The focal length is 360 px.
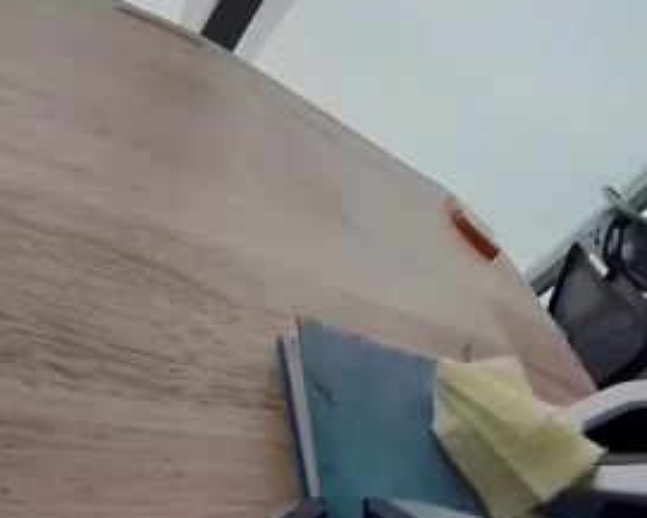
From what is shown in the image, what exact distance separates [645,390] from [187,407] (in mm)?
219

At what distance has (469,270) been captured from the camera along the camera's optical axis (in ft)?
1.350

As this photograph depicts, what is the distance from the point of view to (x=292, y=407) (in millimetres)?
124

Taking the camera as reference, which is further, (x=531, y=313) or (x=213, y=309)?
(x=531, y=313)

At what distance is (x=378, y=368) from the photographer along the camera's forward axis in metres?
0.148

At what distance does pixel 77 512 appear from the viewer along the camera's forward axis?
0.226 ft

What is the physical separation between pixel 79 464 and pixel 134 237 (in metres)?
0.098

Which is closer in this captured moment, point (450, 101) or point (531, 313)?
point (531, 313)

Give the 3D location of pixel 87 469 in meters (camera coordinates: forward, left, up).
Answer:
(0.078, 0.066, -0.055)

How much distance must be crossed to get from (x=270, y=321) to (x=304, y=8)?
0.861 meters

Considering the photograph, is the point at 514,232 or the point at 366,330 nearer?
the point at 366,330

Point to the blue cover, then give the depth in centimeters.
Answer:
(366, 433), 12.6 centimeters

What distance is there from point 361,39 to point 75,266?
91.2 cm

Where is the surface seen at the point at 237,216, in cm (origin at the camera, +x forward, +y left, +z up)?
(20.8, 4.9, 2.5)

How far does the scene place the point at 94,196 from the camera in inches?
6.02

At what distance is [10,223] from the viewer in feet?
0.385

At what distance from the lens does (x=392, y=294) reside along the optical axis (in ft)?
0.820

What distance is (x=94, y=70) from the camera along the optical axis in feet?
0.775
